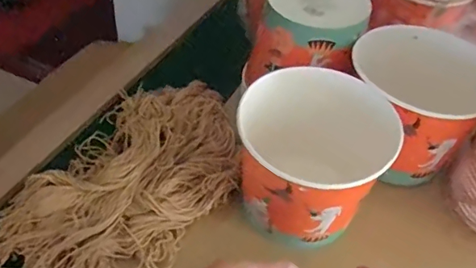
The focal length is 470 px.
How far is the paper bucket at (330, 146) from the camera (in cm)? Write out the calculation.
Endpoints: (312, 66), (312, 247)
True size ≈ 19.2 cm
Size in the image = 247 - 66 = 181 px
Distance from the camera = focal length · true size / size in the image = 470 · 19.2 / 181 = 49.9 cm
